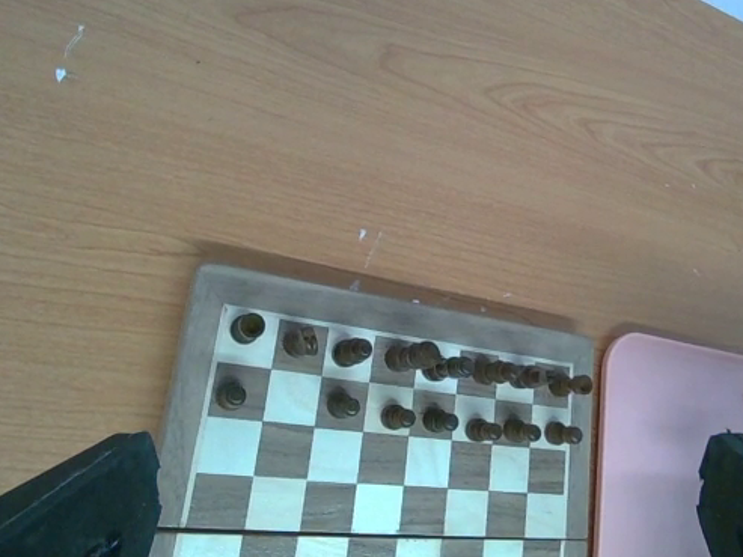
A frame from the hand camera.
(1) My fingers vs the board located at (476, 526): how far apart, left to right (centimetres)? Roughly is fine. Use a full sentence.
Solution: Lining my fingers up with the board located at (476, 526) takes a sideways move of 3 cm to the right.
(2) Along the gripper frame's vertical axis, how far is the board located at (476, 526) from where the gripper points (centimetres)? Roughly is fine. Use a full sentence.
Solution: In the tool frame, the up-or-down offset from the tool line to the board located at (476, 526) is 24 cm down.
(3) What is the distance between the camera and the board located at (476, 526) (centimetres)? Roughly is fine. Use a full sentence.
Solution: The camera is separated from the board located at (476, 526) by 38 cm.
